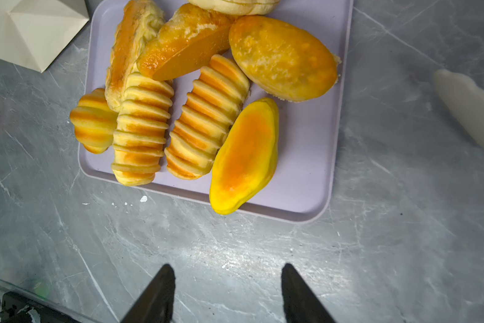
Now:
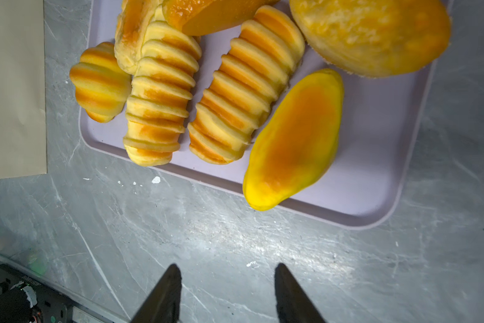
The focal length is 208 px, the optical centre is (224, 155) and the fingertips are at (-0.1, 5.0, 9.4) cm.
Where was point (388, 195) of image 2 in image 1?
[324, 193]
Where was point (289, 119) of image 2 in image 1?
[237, 138]
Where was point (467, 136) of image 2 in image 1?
[378, 140]
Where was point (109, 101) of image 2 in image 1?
[102, 135]
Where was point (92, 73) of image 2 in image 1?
[87, 114]
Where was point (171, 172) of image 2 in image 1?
[155, 190]
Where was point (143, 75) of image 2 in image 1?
[125, 113]
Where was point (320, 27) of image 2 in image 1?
[253, 68]
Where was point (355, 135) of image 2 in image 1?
[295, 146]
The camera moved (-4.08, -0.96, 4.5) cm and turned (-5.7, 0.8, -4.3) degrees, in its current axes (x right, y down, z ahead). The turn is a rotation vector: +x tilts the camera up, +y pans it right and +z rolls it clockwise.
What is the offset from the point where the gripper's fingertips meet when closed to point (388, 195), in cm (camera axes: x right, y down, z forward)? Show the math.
Match in image 1: (324, 193)
Lens distortion: small
Without the rotation = (324, 193) rotated by (5.7, -0.8, 4.3) degrees = (317, 179)
Shift in x = 317 - 388 = -71 px
Pixels from centre = 317 - 224 = 93 px
Depth = (focal length * move right - pixels from centre * move ahead) / shift = (208 * (-4.08) - 93 * 4.5) / (-71) = (-848.64 - 418.5) / (-71) = -1267.14 / (-71) = 17.8 cm
Right of the camera ~ 13.9 cm
Down from the camera ~ 3.3 cm
Offset = (right, down, depth) - fingertips = (13.9, 3.3, 17.8) - (-0.1, 5.0, 9.4) = (14.0, -1.7, 8.4) cm
Between the fingers? no
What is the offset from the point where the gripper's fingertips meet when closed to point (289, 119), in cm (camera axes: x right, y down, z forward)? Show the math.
Match in image 1: (237, 138)
Lens distortion: small
Without the rotation = (237, 138) rotated by (5.7, -0.8, 4.3) degrees = (236, 118)
Shift in x = 236 - 289 = -53 px
Pixels from centre = 236 - 224 = 12 px
Depth = (focal length * move right - pixels from centre * move ahead) / shift = (208 * (-4.08) - 12 * 4.5) / (-53) = (-848.64 - 54) / (-53) = -902.64 / (-53) = 17.0 cm
Right of the camera ~ 5.2 cm
Down from the camera ~ -2.8 cm
Offset = (right, down, depth) - fingertips = (5.2, -2.8, 17.0) - (-0.1, 5.0, 9.4) = (5.3, -7.8, 7.6) cm
Between the fingers? no
